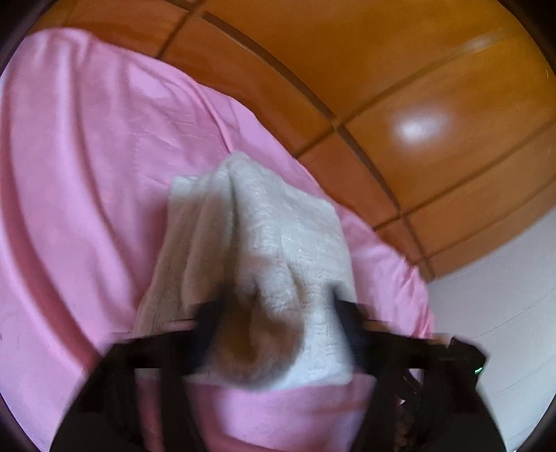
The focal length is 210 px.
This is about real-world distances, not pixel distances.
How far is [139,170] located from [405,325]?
0.880m

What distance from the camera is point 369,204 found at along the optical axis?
0.600 metres

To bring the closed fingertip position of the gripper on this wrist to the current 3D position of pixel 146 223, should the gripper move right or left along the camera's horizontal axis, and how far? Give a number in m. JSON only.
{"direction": "left", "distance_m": 0.129}

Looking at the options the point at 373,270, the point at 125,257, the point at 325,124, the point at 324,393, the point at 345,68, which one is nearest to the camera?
the point at 125,257

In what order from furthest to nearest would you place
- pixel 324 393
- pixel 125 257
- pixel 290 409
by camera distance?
pixel 324 393
pixel 290 409
pixel 125 257

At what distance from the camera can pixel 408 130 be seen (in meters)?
0.390

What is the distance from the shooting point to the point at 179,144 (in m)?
0.238

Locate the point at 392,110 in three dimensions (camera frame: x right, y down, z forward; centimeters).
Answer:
(26.1, -27.4, 35.9)

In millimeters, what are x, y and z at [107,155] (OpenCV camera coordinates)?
(-186, -83, 159)

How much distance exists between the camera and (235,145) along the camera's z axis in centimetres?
31.4

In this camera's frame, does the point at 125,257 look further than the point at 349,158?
No

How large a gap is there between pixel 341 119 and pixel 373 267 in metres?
0.400

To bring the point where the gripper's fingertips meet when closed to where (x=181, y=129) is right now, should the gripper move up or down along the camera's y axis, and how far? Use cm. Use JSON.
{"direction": "up", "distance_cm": 18.2}

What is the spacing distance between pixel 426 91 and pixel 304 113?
0.303 meters

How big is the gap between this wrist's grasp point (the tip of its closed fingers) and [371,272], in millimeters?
470

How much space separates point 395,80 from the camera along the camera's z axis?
30.1cm

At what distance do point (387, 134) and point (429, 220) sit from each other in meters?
0.430

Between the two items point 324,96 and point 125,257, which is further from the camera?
point 324,96

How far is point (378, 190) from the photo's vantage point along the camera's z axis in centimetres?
55.0

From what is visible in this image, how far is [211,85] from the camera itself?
340mm

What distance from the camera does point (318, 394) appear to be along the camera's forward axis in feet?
0.728

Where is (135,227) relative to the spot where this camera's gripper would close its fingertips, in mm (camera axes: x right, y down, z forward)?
(-136, -38, 35)

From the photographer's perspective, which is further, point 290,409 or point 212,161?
point 212,161

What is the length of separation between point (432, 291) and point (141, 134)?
58.79 inches

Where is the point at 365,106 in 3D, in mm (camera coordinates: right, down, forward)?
(194, -273, 365)

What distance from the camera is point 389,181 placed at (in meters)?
0.523

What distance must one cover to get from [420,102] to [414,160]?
0.564 feet
